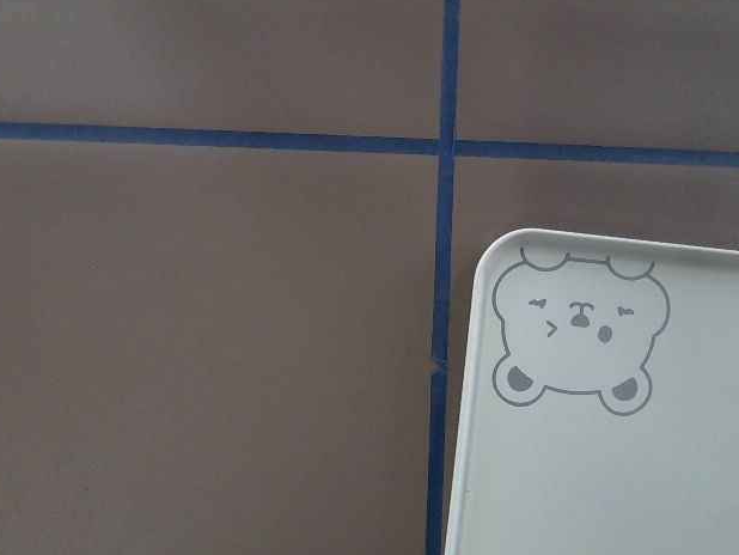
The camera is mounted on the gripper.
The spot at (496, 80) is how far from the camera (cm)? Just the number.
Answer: 34.6
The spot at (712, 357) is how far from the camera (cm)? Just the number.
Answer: 35.3
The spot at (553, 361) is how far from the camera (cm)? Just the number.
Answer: 34.8
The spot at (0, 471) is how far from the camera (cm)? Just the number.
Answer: 33.7
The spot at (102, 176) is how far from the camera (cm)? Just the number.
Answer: 33.8
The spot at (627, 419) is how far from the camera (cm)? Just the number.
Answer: 35.0
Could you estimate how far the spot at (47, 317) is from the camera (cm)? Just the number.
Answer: 33.8
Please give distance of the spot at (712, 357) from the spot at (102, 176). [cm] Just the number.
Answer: 39.6
